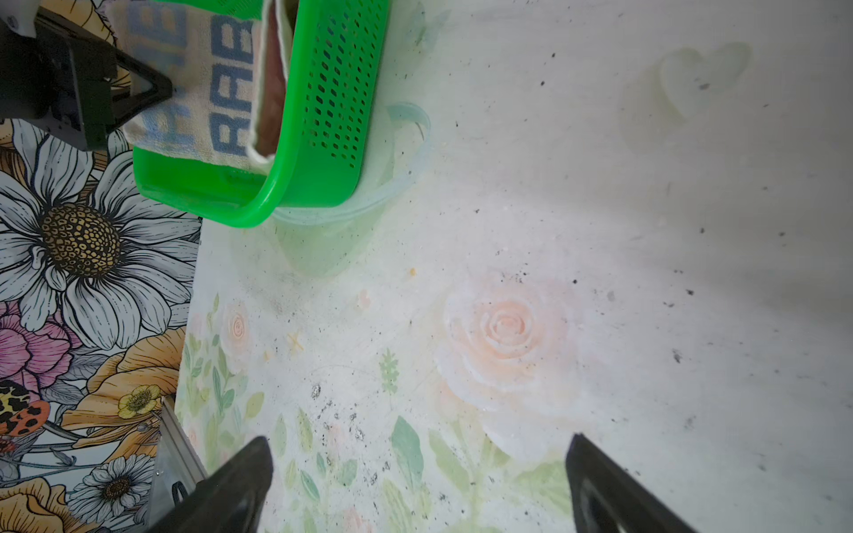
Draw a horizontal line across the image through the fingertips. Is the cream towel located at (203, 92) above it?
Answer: Yes.
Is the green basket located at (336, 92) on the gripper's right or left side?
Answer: I'd say left.
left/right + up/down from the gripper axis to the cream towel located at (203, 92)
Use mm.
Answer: You'd move 202 millimetres left and 110 millimetres up.
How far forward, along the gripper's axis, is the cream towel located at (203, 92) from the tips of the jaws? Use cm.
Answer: About 27.3 centimetres, forward only.
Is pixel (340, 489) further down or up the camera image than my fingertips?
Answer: Pixel (340, 489) is further down in the camera image.
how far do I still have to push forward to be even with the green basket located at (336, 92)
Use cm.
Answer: The green basket located at (336, 92): 20.4 centimetres.
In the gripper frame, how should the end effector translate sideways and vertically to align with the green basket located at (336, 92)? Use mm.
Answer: It's 60 millimetres left and 106 millimetres up.
